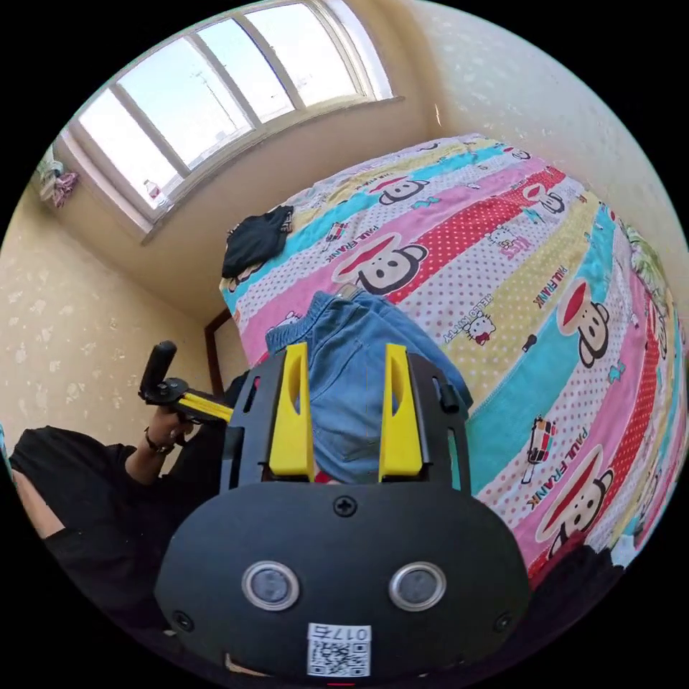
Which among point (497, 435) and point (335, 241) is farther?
point (335, 241)

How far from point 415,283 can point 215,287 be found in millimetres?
1389

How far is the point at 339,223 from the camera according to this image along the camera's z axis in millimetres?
512

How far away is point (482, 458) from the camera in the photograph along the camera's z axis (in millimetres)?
225

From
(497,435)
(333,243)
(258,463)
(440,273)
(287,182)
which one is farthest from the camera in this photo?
(287,182)

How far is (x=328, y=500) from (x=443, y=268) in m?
0.426

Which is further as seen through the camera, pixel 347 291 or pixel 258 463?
pixel 347 291

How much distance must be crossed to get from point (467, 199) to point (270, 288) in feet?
2.018

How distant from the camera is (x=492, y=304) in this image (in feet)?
0.980

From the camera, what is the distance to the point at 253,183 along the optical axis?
2.783 ft

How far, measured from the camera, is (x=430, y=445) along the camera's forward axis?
0.064 meters

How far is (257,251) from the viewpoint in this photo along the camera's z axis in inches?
21.07

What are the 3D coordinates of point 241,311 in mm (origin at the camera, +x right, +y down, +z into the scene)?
(-273, -107, 491)

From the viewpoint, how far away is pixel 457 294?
0.325 meters

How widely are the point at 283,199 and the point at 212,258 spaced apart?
58.9 cm

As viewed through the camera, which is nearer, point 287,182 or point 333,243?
point 333,243

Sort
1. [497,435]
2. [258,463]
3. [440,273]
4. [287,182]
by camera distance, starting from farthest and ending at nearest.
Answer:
[287,182] > [440,273] > [497,435] > [258,463]

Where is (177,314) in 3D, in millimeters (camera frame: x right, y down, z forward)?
(-1178, -259, 1120)

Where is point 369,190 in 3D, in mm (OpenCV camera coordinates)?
(93, -548, 550)

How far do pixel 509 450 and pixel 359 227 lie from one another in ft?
1.951

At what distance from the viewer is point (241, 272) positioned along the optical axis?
551mm

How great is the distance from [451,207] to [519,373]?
0.458 metres

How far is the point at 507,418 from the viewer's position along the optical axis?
23.3 centimetres
